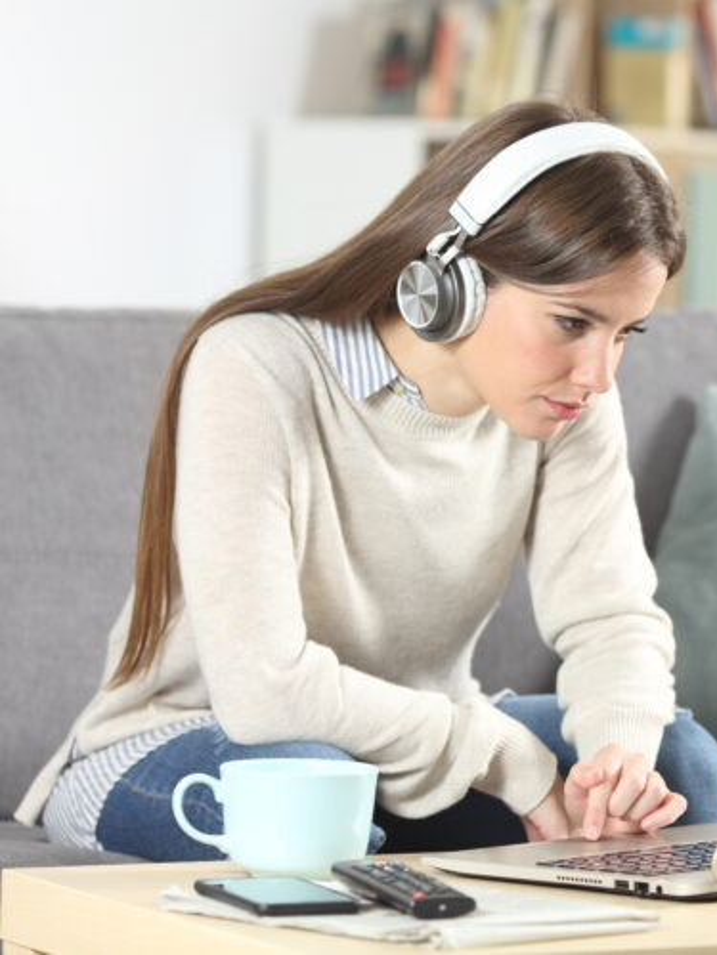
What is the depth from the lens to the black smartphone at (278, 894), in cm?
313.6
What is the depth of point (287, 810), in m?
3.295
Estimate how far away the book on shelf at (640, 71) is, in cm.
787.0
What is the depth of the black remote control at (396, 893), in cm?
315.9
